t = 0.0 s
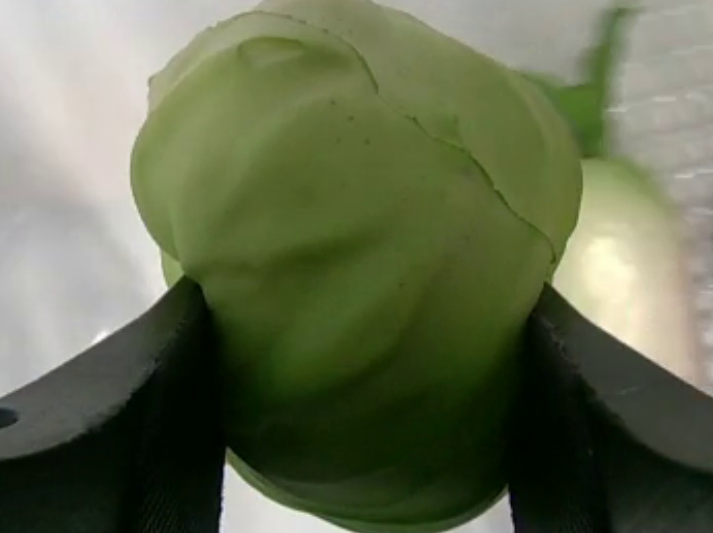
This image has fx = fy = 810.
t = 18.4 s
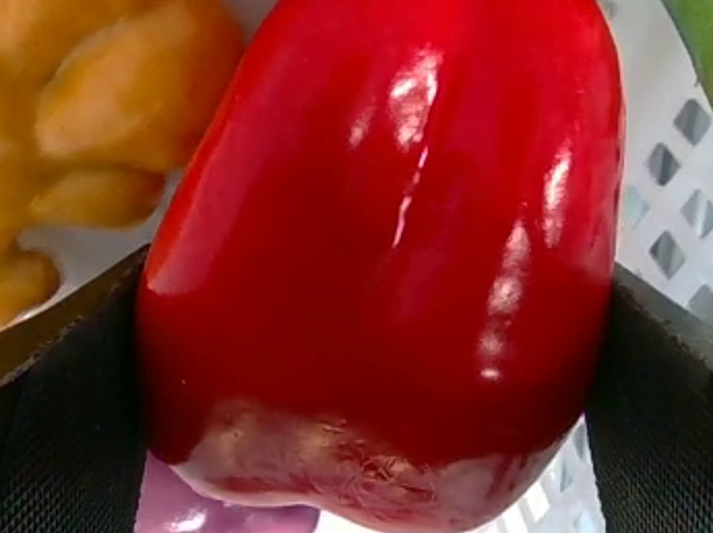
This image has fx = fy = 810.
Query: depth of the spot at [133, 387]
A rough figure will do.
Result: 128 mm
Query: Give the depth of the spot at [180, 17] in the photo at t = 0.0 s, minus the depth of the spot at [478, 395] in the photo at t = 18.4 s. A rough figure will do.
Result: 279 mm
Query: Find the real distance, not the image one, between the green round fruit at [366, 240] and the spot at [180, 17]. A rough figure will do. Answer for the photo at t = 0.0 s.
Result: 317 mm
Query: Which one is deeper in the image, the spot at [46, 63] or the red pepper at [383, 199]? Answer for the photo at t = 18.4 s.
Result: The spot at [46, 63]
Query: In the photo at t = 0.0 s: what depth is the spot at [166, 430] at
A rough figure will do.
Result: 94 mm
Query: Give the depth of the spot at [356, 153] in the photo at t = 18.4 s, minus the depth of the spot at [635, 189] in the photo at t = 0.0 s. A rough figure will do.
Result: -192 mm
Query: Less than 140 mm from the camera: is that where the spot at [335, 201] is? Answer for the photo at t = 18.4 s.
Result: Yep
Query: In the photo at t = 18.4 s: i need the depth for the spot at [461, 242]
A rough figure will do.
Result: 105 mm
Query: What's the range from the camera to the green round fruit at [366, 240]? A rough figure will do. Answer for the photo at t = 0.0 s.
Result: 113 mm
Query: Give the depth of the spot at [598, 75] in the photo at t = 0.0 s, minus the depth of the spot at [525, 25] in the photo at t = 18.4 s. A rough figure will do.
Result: 226 mm
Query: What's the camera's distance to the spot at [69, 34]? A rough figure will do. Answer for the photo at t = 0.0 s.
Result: 412 mm
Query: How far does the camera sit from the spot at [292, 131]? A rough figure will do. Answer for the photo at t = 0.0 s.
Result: 112 mm
